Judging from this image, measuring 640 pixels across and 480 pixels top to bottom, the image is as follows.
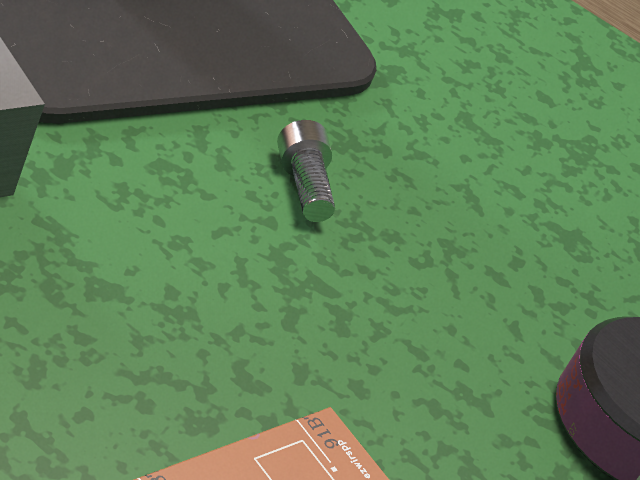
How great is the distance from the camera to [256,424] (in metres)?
0.830

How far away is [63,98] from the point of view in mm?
922

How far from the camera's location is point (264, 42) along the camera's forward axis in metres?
1.010

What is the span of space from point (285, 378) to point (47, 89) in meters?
0.185

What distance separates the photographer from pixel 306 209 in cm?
92.3

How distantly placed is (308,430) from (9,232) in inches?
7.35

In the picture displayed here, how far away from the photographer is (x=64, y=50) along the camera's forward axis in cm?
94.8

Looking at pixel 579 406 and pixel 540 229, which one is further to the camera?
pixel 540 229

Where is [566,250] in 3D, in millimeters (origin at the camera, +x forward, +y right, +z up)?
(991, 124, -5)

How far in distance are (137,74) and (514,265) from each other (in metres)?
0.206

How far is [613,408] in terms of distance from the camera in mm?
866

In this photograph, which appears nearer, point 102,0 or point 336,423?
point 336,423

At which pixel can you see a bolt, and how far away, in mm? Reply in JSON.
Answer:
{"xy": [308, 166], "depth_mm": 936}

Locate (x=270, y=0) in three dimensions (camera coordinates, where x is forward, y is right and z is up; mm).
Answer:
(1039, -26, 126)

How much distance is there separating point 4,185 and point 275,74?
0.593 ft

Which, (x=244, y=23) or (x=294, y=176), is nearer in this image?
(x=294, y=176)

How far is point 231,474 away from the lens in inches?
28.41

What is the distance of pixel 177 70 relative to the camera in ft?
3.175
